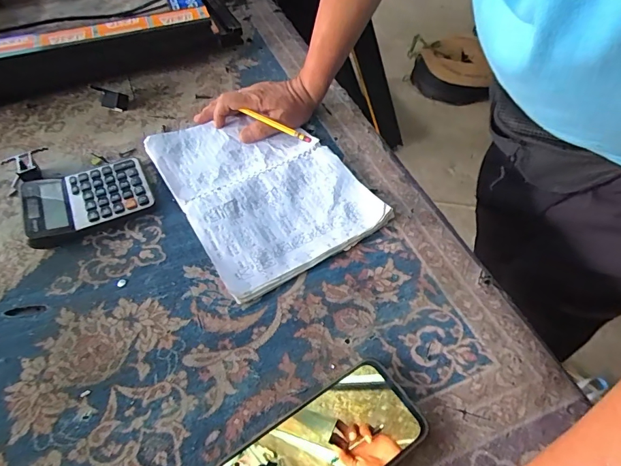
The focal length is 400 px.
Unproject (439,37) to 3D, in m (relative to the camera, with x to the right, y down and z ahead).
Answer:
(0.686, -1.042, 2.177)

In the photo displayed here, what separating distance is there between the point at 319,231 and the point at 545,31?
279 mm

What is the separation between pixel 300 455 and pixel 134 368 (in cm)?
16.9

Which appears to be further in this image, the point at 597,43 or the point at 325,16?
the point at 325,16

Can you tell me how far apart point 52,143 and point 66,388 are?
0.38 metres

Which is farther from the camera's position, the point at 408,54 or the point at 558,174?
the point at 408,54

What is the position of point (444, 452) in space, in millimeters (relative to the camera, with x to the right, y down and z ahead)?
(106, 173, 323)

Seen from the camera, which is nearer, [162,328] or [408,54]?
[162,328]

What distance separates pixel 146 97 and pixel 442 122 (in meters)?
1.48

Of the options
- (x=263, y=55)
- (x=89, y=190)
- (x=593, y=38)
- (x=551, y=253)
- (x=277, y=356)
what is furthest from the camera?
(x=263, y=55)

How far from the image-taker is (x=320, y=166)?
0.52m

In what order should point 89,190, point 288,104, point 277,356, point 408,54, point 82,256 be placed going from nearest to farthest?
point 277,356 < point 82,256 < point 89,190 < point 288,104 < point 408,54

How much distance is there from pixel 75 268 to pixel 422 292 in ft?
1.21

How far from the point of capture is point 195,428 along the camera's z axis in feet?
1.09

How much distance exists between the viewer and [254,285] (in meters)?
0.41

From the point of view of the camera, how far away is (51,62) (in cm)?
59.5

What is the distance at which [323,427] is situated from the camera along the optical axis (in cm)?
32.6

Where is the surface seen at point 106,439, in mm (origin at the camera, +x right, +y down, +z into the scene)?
(-167, 170, 328)

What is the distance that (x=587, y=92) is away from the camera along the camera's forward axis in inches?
10.30

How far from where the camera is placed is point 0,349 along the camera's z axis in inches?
14.72

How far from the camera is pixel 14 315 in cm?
40.0

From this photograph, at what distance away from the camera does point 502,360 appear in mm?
360

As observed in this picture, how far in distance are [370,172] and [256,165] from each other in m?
0.15
